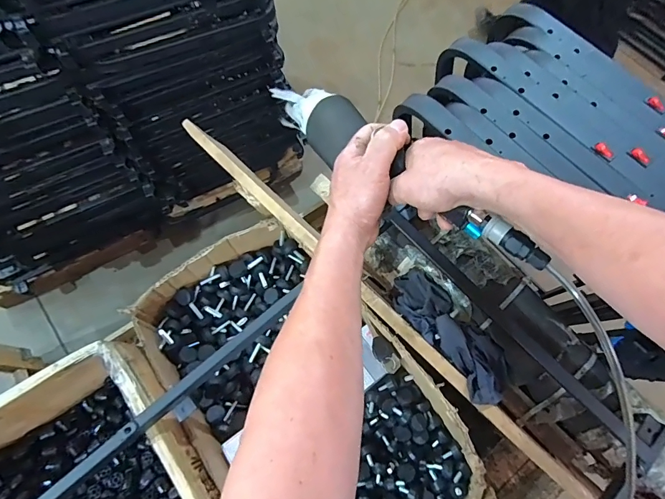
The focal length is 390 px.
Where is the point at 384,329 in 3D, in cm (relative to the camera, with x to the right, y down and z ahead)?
(8.7, 13.1, 62.5)

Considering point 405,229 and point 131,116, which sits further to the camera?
point 131,116

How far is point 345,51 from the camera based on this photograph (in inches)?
71.98

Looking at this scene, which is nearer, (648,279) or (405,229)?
(648,279)

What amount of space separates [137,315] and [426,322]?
0.466m

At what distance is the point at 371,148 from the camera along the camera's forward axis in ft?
1.285

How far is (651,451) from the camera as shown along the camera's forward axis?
45.4 centimetres

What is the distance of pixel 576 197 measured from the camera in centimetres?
28.0

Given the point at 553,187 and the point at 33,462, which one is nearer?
the point at 553,187

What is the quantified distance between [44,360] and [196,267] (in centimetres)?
109.5

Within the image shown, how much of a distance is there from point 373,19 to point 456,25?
16.56 inches

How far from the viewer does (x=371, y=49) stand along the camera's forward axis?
1906 millimetres

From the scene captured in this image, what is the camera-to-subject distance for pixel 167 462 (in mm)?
538

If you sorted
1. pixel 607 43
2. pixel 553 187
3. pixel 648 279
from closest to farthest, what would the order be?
pixel 648 279, pixel 553 187, pixel 607 43

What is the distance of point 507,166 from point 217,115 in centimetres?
109.4

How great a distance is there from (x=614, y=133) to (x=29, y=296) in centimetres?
177.6

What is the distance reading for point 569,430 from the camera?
541 mm

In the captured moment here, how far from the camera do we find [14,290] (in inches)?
56.56

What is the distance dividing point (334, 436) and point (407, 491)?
432 mm

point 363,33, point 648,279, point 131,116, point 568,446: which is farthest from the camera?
point 363,33

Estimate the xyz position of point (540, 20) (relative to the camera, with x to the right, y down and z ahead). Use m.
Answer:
(0.315, -0.347, 0.554)

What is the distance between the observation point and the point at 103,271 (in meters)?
1.555

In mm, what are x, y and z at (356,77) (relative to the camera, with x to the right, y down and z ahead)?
(121, -805, 1815)
